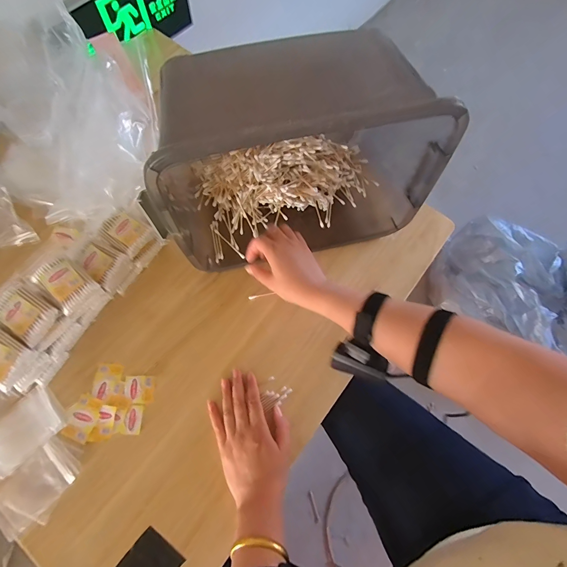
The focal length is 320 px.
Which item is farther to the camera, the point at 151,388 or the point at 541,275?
the point at 541,275

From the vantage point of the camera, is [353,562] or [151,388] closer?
[151,388]

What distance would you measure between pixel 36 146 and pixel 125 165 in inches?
5.39

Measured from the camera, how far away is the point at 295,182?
530 millimetres

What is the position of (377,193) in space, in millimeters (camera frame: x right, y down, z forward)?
(163, -157, 554)

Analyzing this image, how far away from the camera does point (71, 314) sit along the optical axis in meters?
0.424

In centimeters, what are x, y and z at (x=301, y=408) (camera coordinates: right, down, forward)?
(2.7, 18.1, 46.2)

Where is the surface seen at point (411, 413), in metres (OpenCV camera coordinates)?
(0.189, 0.191, 0.470)

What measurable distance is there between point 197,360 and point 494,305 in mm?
829

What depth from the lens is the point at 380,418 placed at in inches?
18.42

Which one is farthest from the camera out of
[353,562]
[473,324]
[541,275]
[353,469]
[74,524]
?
[541,275]

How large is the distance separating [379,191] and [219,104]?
11.66 inches

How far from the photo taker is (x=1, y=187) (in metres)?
0.486

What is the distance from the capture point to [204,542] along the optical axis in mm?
416

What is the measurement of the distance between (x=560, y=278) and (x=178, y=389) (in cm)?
116.3

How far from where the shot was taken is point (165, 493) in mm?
434

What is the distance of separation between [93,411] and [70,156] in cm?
38.8

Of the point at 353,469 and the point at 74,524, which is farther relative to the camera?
the point at 353,469

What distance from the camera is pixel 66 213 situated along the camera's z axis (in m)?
0.477

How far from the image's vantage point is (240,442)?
1.379 feet

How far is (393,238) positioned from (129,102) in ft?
1.603

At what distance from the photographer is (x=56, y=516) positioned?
413mm

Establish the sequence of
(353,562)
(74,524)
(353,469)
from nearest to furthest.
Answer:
1. (74,524)
2. (353,469)
3. (353,562)
